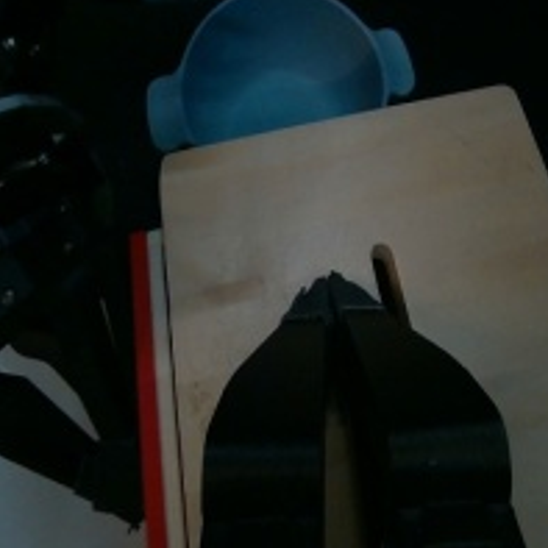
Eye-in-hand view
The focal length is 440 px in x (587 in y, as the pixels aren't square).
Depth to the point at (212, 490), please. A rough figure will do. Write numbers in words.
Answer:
seven centimetres
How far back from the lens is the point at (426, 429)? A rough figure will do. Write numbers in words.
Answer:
seven centimetres
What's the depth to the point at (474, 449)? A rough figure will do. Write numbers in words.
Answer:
seven centimetres
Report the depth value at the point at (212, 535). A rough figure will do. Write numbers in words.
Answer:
seven centimetres
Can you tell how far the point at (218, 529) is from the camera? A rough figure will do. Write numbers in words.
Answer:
seven centimetres
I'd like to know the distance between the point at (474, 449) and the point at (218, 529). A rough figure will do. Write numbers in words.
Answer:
four centimetres
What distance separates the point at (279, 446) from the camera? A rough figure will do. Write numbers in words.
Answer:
seven centimetres
